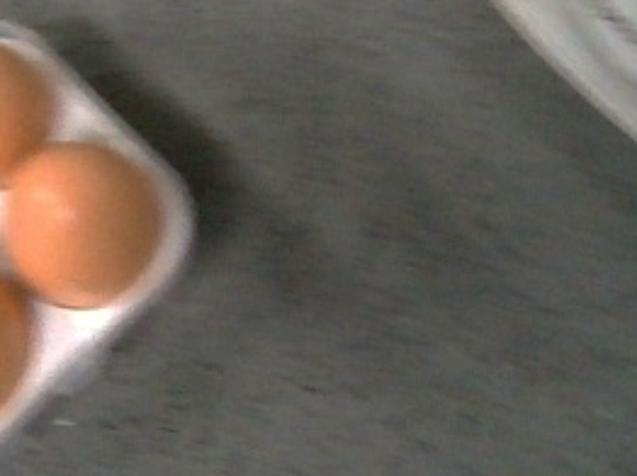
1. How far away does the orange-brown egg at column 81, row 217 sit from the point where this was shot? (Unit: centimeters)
23.3cm
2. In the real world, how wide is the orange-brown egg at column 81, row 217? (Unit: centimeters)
4.0cm
